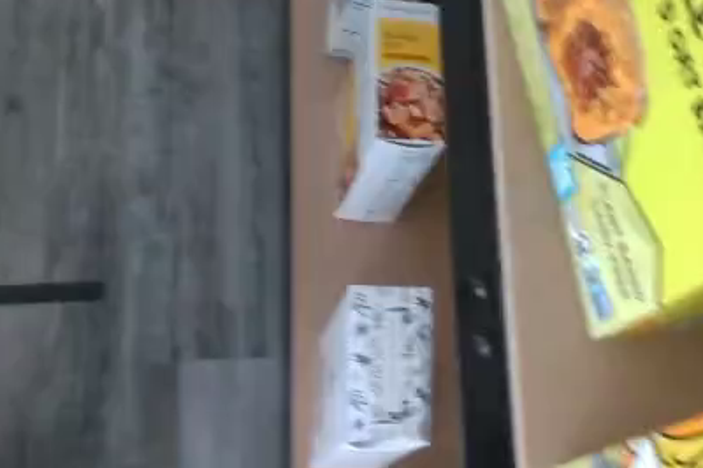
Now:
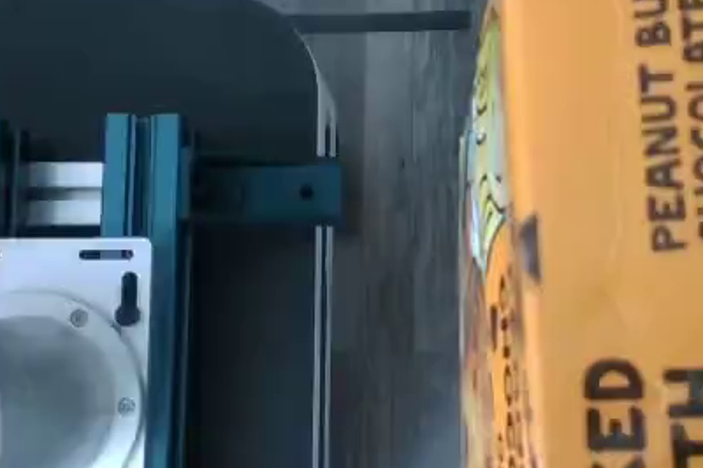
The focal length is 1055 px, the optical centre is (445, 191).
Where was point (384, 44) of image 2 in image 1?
[8, 317]
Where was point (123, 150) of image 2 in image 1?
out of view
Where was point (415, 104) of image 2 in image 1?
[41, 380]
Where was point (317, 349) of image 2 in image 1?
out of view
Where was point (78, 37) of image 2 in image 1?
out of view
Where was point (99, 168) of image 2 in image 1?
out of view
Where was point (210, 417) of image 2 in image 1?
out of view
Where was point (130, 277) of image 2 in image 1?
out of view
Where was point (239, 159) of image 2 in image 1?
out of view
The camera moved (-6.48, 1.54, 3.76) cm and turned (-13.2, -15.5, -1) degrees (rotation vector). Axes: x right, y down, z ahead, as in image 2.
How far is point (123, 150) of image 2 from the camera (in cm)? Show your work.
Match in image 1: out of view, so can't triangulate
Depth ≈ 60.3 cm
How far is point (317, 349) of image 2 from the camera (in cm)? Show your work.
Match in image 1: out of view, so can't triangulate
Depth ≈ 67.6 cm
